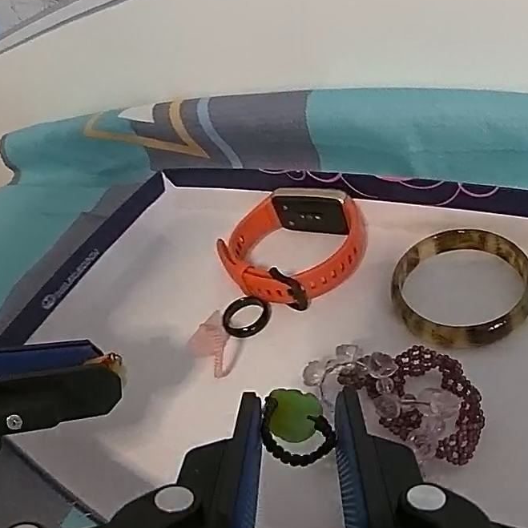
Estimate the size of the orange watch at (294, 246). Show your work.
True size ≈ 6.7 cm
Edges: (242, 290), (353, 199)
Apparent size = sqrt((353 - 242)^2 + (290 - 199)^2) = 144 px
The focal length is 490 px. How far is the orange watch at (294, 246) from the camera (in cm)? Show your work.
Distance from the camera = focal length * true size / apparent size = 490 * 6.7 / 144 = 22.8 cm
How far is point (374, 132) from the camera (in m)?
0.275
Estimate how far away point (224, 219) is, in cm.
28.5
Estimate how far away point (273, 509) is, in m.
0.157
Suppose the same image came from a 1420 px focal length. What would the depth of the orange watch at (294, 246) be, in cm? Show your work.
Distance from the camera = focal length * true size / apparent size = 1420 * 6.7 / 144 = 66.1 cm
